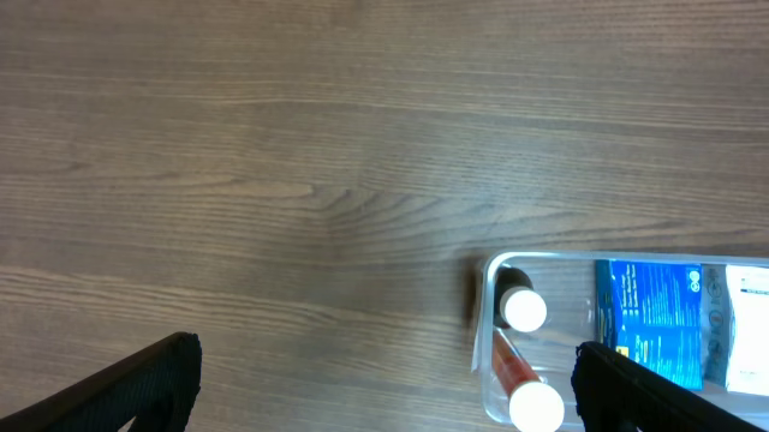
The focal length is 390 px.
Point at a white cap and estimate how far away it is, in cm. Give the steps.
Pixel: (537, 409)
Edge pixels: (510, 406), (564, 406)
Span in the image = 564 - 510 = 54 px
True span: about 3.4 cm
Depth = focal length * true span / span in the image = 390 * 3.4 / 54 = 24.6 cm
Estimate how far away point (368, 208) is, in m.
0.40
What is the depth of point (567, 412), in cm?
38.2
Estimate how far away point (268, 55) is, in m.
0.42
